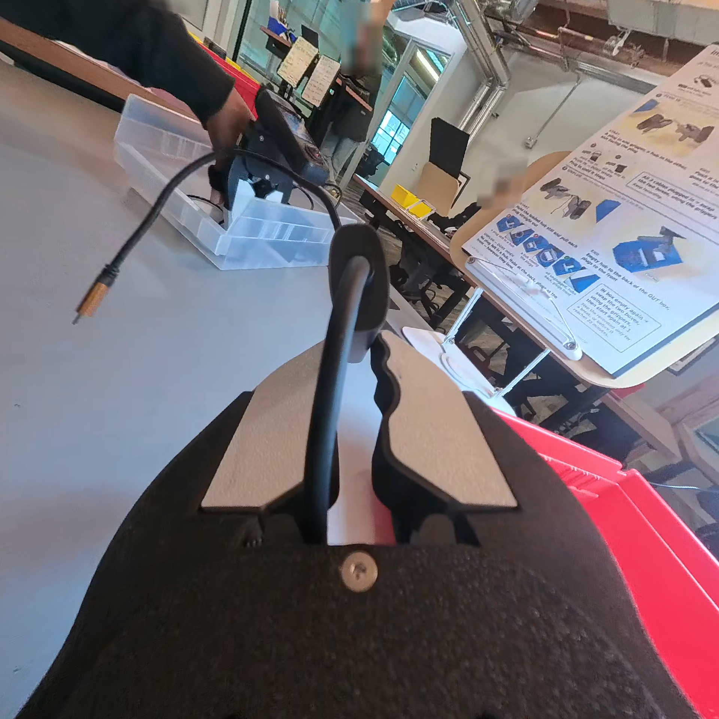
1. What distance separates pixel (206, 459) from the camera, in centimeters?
7.3 centimeters
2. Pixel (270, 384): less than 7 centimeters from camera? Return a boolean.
false
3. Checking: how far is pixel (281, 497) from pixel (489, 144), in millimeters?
5839 millimeters
